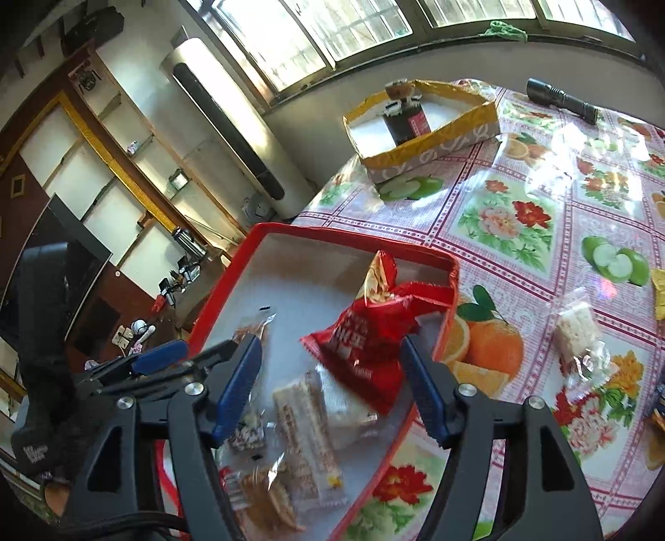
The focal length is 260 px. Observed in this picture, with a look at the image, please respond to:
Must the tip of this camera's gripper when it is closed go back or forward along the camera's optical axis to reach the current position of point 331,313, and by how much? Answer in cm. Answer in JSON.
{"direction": "forward", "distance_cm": 6.7}

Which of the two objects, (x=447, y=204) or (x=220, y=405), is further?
(x=447, y=204)

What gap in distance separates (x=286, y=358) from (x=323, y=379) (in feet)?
0.17

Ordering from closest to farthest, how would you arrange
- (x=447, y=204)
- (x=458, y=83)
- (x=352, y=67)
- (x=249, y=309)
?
(x=447, y=204) → (x=249, y=309) → (x=458, y=83) → (x=352, y=67)

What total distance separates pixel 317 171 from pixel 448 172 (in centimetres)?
187.7

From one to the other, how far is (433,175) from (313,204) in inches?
6.33

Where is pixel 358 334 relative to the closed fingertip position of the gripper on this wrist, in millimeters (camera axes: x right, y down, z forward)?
(14, -4, 7)

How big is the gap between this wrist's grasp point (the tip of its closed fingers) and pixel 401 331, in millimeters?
38

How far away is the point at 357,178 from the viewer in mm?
315

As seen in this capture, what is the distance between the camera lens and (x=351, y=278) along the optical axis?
203 millimetres

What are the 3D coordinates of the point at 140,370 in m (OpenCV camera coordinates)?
(-0.151, 0.077, 0.152)

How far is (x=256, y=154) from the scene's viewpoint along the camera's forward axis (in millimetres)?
1591

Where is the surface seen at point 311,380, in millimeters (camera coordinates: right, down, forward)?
(-12, 70, 158)

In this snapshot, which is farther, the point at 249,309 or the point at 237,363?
the point at 249,309

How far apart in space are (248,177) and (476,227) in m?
1.89

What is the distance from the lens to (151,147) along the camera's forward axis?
1359 millimetres

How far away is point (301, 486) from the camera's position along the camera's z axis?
0.395ft

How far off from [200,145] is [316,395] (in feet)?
6.93

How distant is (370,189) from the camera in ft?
0.94

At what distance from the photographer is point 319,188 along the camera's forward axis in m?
2.13

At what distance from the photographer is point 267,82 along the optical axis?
1.53 m

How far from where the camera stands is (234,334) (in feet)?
0.72

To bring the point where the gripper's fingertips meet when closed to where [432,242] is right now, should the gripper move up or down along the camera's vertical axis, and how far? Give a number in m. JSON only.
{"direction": "up", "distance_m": 0.063}

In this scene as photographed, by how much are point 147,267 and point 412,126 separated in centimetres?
198.7

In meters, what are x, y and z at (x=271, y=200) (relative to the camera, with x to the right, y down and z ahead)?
(-0.459, -0.582, 1.923)

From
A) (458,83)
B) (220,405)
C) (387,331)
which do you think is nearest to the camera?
(220,405)

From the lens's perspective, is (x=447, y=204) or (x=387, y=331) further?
(x=447, y=204)
